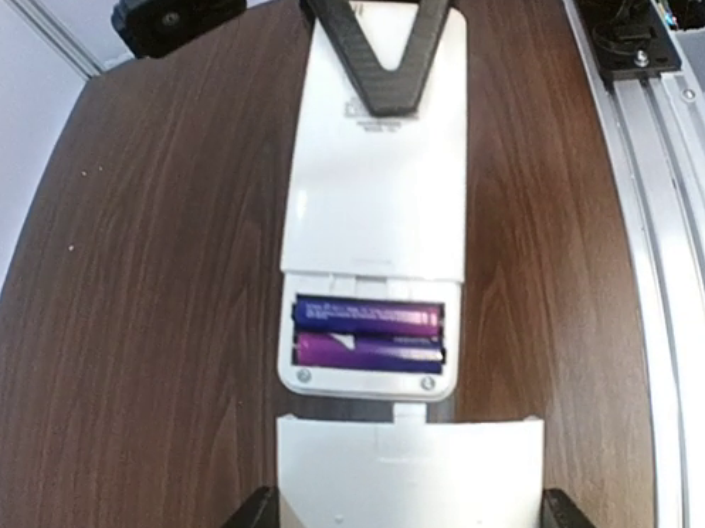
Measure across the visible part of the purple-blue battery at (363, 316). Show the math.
True size ≈ 4.3 cm
Edge pixels: (294, 312), (443, 321)
Apparent size = sqrt((443 - 294)^2 + (321 - 312)^2) = 149 px
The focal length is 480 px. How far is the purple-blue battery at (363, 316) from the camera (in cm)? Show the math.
Depth = focal length * true size / apparent size = 480 * 4.3 / 149 = 13.9 cm
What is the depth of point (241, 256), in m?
0.363
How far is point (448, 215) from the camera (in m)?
0.140
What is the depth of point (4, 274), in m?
0.502
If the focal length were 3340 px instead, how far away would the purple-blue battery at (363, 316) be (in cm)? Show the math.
Depth = focal length * true size / apparent size = 3340 * 4.3 / 149 = 96.4 cm
